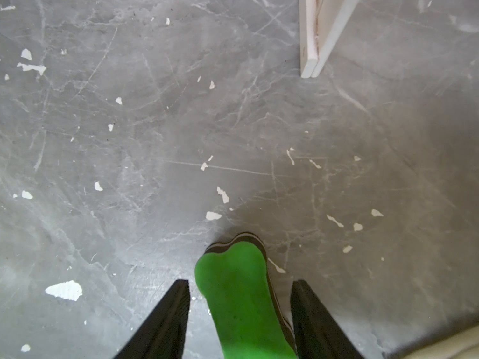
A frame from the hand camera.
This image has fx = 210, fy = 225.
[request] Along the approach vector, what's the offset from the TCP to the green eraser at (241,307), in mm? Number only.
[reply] 7
